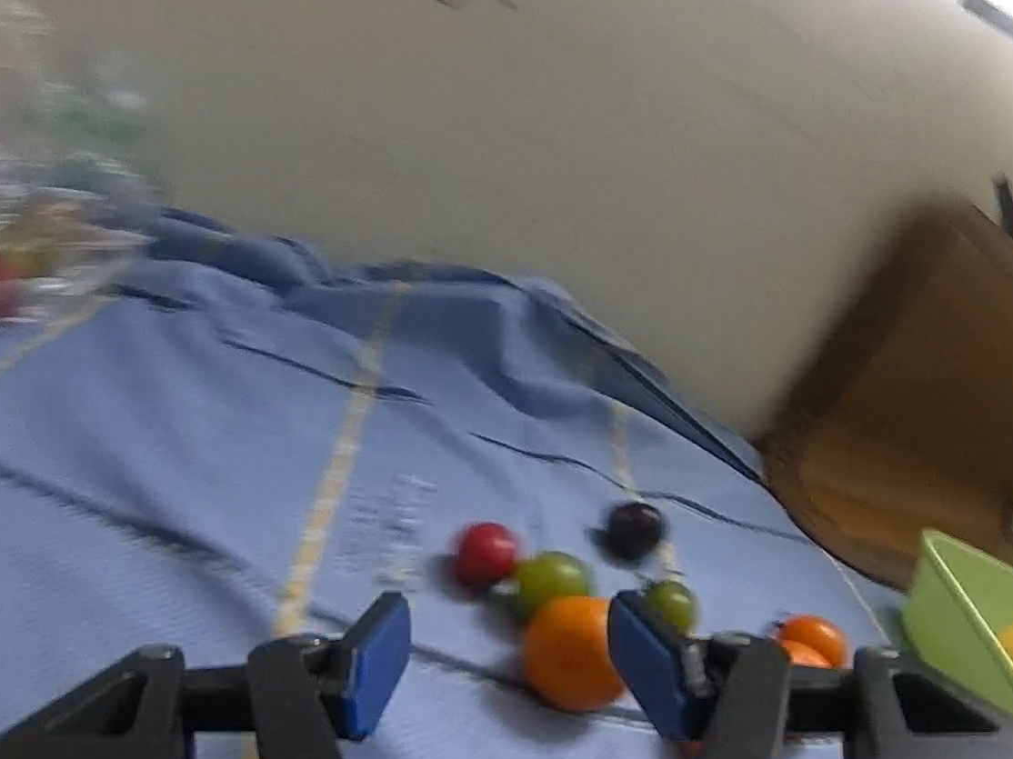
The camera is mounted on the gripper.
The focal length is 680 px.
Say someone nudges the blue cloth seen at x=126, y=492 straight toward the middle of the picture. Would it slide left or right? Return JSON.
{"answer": "right"}
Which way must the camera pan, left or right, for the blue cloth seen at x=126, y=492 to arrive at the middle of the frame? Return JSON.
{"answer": "left"}
